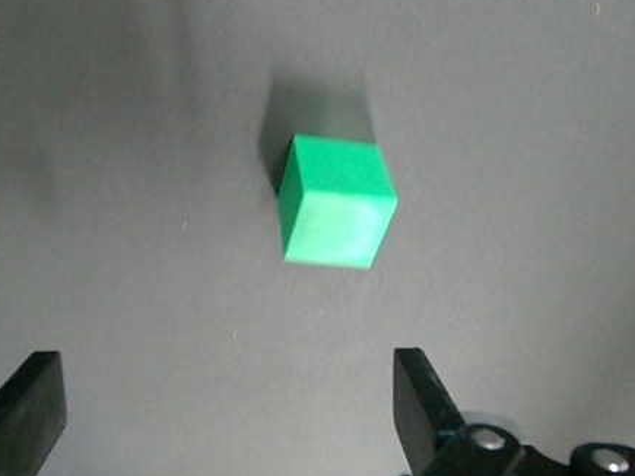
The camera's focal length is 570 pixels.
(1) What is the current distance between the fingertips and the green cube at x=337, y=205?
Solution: approx. 73 millimeters
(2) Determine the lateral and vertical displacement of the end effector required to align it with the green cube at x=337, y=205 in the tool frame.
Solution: right: 36 millimeters / up: 47 millimeters
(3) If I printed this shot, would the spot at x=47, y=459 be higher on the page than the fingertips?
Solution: no
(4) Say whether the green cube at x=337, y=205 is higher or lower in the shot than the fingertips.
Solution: higher
